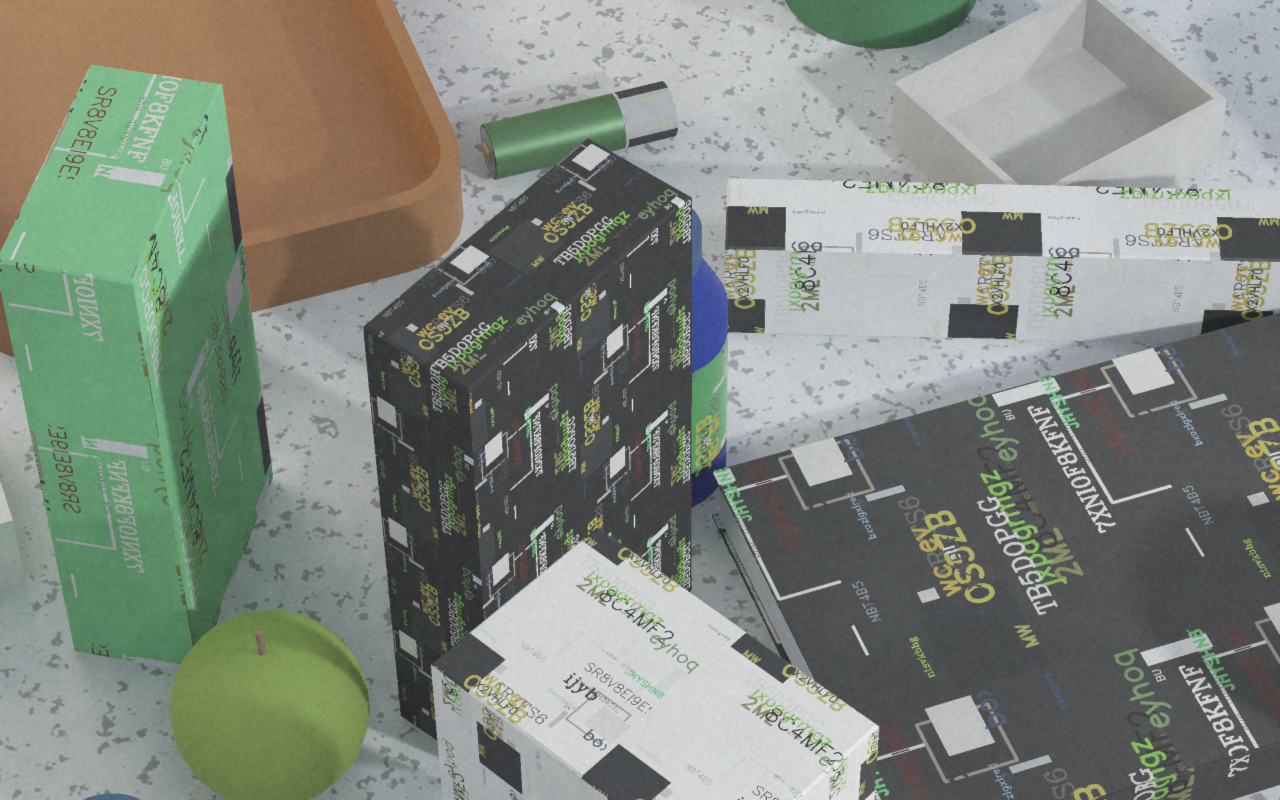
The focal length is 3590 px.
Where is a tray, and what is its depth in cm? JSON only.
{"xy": [1059, 106], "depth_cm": 133.4}
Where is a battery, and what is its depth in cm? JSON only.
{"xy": [576, 123], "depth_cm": 130.7}
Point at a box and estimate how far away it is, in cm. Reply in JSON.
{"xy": [139, 362], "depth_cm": 105.4}
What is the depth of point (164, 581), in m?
1.13
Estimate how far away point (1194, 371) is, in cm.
121.7
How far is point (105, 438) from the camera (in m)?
1.08
